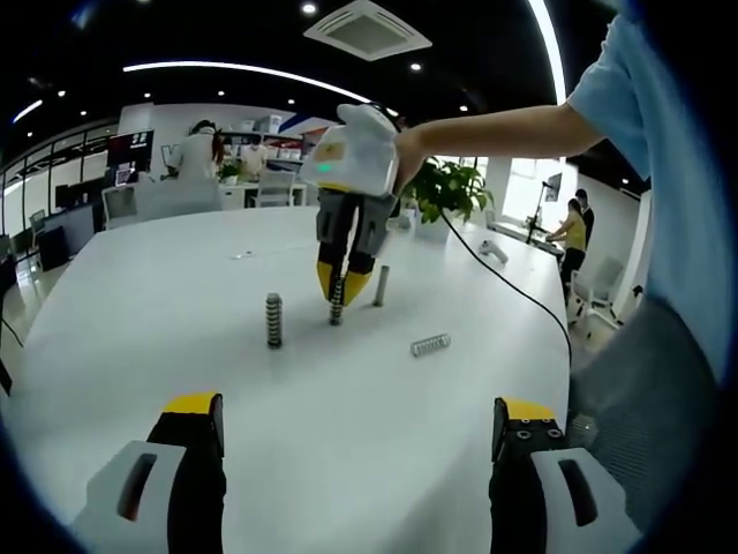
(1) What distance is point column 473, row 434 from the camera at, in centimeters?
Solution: Approximately 16.4 centimeters.
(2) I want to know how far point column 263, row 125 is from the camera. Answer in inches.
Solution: Approximately 174.9 inches.
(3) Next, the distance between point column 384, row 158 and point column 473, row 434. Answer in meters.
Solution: Approximately 0.237 meters.
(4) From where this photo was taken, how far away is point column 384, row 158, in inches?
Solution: Approximately 6.7 inches.
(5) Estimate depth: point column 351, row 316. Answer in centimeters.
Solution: Approximately 31.3 centimeters.
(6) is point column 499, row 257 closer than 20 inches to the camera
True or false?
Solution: False.
